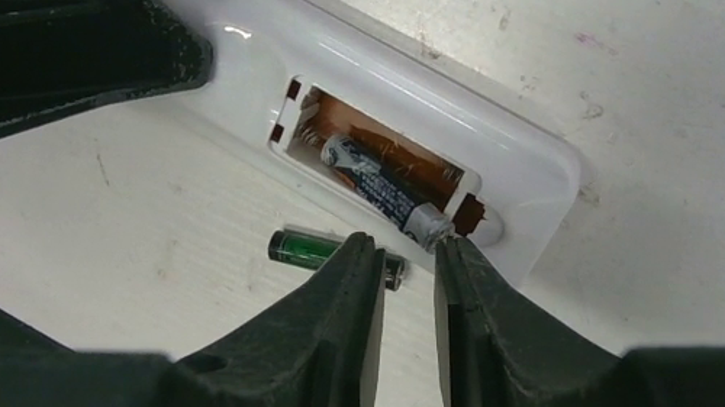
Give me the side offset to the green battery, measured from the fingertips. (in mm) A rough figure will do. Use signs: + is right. -35
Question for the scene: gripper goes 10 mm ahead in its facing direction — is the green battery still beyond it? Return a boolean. True
